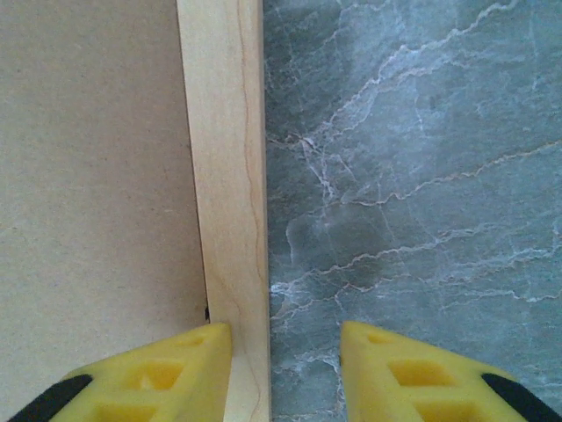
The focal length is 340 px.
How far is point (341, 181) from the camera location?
9.1 centimetres

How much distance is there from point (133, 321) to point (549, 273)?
0.406ft

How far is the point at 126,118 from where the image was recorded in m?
0.076

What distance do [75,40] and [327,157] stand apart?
0.200 ft

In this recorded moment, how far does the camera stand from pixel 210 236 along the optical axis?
82mm

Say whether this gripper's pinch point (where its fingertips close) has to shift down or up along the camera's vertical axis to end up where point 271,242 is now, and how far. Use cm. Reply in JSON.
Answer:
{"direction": "up", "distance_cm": 2.5}

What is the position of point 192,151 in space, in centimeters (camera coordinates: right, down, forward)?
(-2.0, -1.2, 7.4)

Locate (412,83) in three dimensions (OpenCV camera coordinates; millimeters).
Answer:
(31, -30, 82)

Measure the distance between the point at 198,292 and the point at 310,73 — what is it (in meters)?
0.064

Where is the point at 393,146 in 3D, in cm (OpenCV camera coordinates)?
(2.8, -1.6, 8.8)

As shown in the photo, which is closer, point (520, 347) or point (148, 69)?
point (148, 69)

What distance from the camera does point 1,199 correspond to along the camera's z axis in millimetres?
83

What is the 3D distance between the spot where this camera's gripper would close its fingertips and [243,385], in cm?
2.2

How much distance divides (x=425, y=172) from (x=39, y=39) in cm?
9.3

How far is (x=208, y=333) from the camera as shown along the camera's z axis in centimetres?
8.2

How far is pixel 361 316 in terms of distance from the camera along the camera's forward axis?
0.109 meters

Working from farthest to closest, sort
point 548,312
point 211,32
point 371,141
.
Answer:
point 548,312
point 371,141
point 211,32

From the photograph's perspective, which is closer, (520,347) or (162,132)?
(162,132)

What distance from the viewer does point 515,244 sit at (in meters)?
0.099

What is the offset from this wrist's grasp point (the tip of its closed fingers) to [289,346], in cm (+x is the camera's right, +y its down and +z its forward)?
(0.1, 1.1, 2.0)

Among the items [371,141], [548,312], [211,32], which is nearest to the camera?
[211,32]

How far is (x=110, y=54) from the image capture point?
71mm

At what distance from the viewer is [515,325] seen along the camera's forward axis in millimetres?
110

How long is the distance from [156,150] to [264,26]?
37 millimetres

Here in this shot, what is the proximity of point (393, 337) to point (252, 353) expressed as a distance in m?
0.040

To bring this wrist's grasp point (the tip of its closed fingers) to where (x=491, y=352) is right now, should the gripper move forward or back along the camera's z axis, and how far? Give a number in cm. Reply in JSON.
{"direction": "forward", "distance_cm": 2.1}
